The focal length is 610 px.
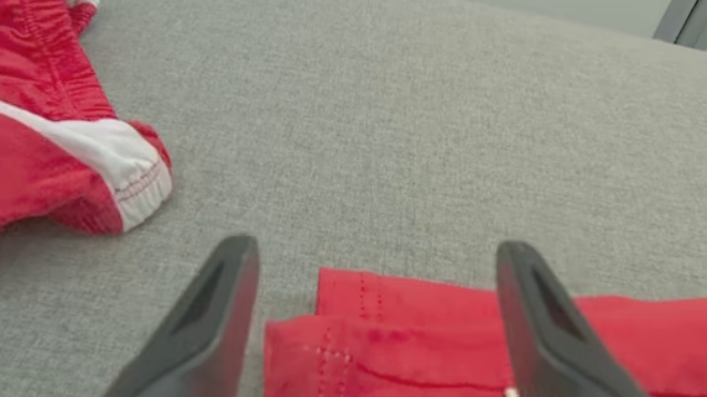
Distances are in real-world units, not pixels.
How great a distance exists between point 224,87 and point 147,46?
0.176ft

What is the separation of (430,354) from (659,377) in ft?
0.216

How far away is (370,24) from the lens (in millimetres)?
349

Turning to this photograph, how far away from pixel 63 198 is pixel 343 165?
0.348 ft

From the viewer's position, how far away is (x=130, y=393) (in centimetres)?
7.1

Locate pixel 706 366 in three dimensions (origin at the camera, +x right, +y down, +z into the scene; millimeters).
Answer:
(95, 45, 159)

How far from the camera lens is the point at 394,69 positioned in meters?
0.307

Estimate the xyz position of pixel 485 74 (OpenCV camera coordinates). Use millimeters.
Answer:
(69, -64, 317)

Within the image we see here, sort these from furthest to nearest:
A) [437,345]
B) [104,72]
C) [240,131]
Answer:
[104,72] → [240,131] → [437,345]

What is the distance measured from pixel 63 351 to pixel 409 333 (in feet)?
0.323

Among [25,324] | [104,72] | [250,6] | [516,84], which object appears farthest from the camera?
[250,6]

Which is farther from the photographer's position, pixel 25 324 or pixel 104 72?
pixel 104 72

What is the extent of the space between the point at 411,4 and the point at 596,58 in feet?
0.386

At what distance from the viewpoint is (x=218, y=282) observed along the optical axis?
92 millimetres

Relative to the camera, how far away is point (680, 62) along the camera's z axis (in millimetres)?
386

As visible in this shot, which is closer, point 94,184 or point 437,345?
point 437,345

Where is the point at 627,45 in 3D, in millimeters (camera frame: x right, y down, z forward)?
(178, -100, 396)

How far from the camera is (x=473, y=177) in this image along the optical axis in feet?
0.810

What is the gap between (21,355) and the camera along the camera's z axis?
0.165 m

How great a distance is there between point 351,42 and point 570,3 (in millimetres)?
533

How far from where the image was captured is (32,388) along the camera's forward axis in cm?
15.9

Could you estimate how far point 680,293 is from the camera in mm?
214

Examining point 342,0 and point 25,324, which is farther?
point 342,0
